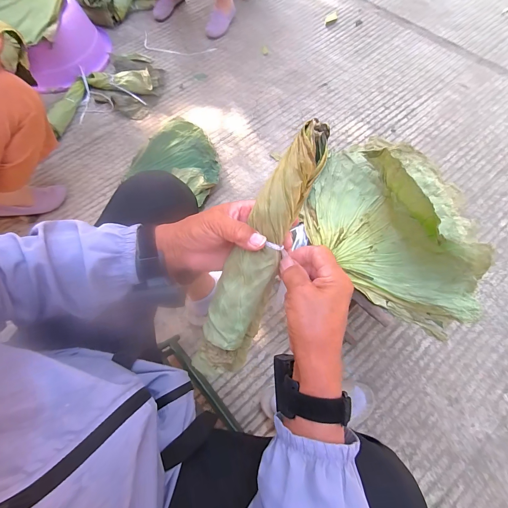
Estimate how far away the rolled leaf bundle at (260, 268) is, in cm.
36.0
